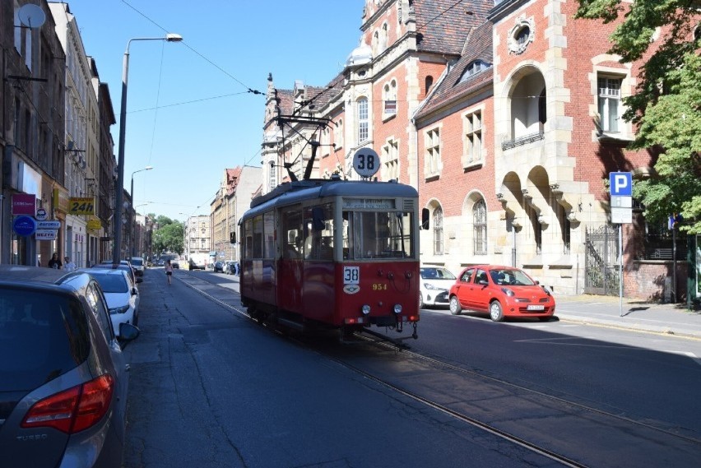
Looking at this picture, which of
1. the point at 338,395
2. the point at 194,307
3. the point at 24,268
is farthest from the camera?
the point at 194,307

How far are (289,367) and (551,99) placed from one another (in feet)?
58.5

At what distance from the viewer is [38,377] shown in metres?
3.01

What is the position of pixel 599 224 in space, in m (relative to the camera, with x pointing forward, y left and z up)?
(23.83, -9.50, 0.35)

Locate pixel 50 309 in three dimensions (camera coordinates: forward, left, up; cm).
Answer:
(326, 157, -40)

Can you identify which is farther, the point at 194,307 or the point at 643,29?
the point at 194,307

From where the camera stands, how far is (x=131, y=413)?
7.00 meters

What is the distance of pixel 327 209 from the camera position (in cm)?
1074

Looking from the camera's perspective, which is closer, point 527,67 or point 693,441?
point 693,441

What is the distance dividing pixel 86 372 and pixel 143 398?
4905mm

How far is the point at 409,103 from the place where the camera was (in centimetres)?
3550

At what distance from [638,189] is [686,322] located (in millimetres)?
4247

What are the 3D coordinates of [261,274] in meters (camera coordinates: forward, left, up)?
(14.44, 2.06, -0.93)

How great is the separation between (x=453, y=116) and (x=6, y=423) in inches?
1181

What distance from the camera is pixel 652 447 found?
18.3 ft

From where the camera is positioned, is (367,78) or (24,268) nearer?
(24,268)

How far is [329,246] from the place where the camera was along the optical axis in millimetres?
10648

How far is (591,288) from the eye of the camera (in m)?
23.2

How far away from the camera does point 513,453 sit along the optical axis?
5.39 meters

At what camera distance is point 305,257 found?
11.5 metres

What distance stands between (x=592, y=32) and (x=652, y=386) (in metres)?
19.5

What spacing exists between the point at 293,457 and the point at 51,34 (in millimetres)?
28512

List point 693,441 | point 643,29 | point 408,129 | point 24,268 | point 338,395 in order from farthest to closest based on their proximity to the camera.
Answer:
point 408,129, point 643,29, point 338,395, point 693,441, point 24,268
